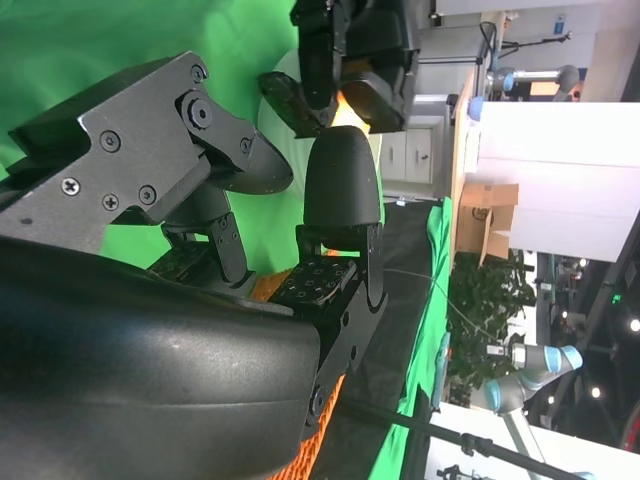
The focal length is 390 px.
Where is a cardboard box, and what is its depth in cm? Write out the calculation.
Pixel: (487, 205)
Edge pixels: (481, 264), (490, 185)
Size in pixels = sqrt((490 - 481)^2 + (264 - 185)^2) = 80 px
Actual size ≈ 47.6 cm
Distance from the camera = focal length * actual size / size in pixels = 390 * 47.6 / 80 = 232.1 cm
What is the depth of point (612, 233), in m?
2.32
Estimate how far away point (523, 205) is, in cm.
237.5
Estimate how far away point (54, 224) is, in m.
0.09
